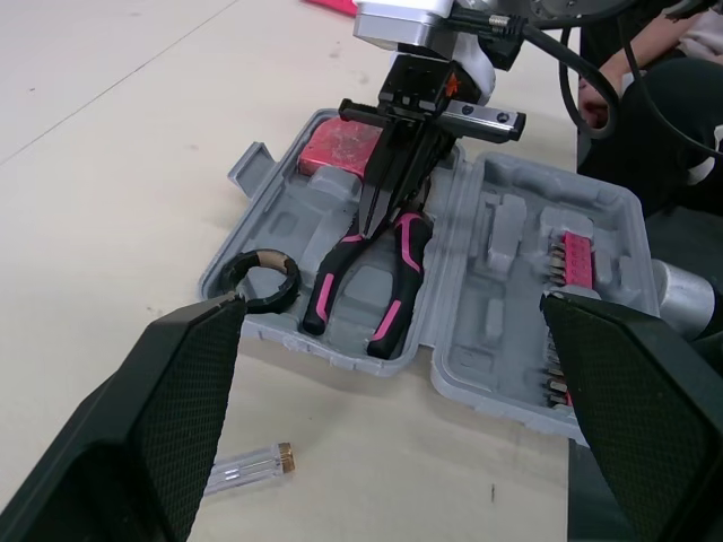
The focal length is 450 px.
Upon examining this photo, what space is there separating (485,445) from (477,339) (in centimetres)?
5.4

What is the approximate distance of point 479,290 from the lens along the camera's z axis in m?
0.258

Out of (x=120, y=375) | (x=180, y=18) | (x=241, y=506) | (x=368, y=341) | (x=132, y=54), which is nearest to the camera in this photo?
(x=120, y=375)

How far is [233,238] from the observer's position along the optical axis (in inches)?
9.81

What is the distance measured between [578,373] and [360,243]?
0.601 feet

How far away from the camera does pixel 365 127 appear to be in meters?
0.321

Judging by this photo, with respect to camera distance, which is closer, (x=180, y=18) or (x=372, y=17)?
(x=372, y=17)

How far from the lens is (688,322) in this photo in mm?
282

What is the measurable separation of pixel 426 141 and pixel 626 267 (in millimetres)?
154

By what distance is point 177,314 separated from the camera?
81 mm

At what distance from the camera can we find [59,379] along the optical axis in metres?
0.212

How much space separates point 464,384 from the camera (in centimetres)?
21.1

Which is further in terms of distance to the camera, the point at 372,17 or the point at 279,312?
the point at 279,312

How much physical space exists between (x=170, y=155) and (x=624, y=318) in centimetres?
31.7

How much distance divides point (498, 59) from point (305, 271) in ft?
0.548

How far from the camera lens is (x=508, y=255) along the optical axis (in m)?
0.273

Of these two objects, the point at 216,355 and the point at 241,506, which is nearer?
the point at 216,355

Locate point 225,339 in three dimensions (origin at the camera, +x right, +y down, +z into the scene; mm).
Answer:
(-27, 13, 88)

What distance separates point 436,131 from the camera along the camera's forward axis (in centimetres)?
25.3

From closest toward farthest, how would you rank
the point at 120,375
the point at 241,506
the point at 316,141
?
the point at 120,375 < the point at 241,506 < the point at 316,141

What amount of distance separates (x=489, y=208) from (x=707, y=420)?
0.256m

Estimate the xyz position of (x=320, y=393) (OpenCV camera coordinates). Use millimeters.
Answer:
(-21, 60, 222)

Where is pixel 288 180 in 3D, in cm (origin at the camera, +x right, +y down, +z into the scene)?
(-4.8, -6.2, 29.2)
